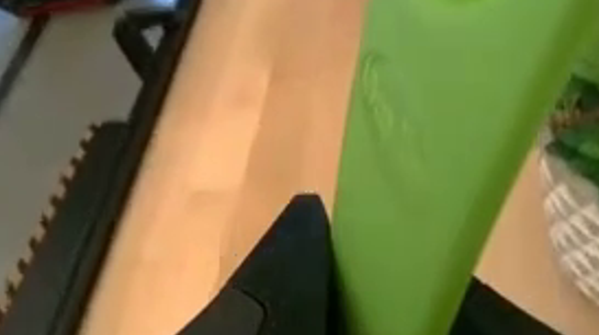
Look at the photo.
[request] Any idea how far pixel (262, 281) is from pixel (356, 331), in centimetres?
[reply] 1.3 cm
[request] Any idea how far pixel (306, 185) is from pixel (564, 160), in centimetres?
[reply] 23.7 cm
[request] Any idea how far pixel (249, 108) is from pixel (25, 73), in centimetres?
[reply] 189.3 cm
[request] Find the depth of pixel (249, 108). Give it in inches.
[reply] 24.4 in
